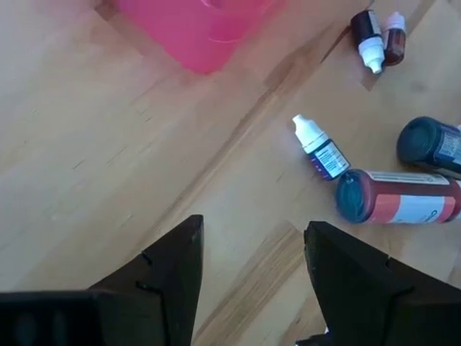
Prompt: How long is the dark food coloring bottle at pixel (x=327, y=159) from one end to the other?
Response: 48 mm

